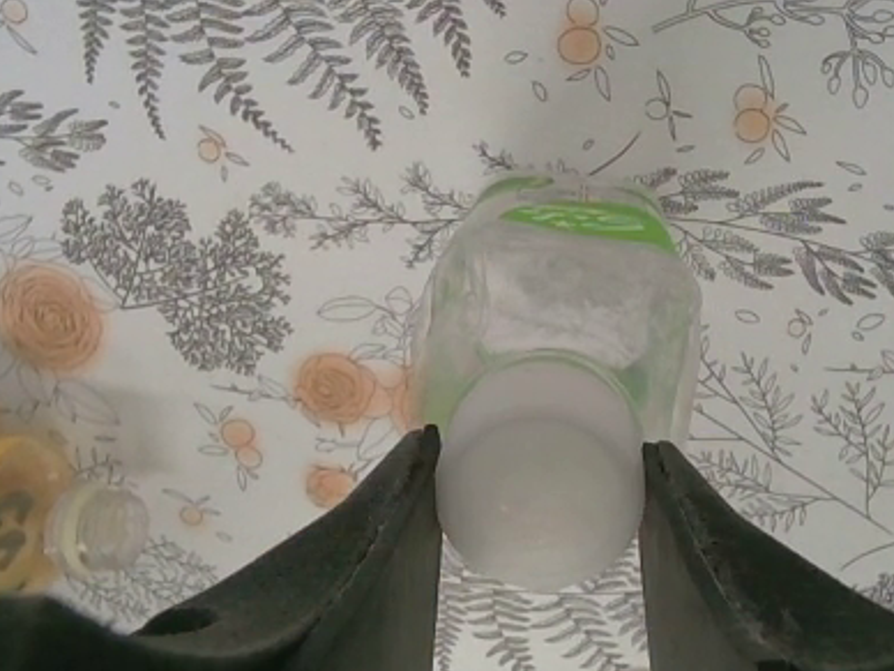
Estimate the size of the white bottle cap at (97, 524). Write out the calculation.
Actual size ≈ 3.0 cm
Edge pixels: (97, 483), (97, 570)
Apparent size = 570 - 483 = 87 px
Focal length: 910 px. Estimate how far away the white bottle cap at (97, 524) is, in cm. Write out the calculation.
Distance = focal length * actual size / apparent size = 910 * 3.0 / 87 = 31.4 cm
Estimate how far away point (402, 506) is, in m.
0.11
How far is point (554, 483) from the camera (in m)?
0.13
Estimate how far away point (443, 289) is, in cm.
17.3
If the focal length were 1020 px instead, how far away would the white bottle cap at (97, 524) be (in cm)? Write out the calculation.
Distance = focal length * actual size / apparent size = 1020 * 3.0 / 87 = 35.2 cm
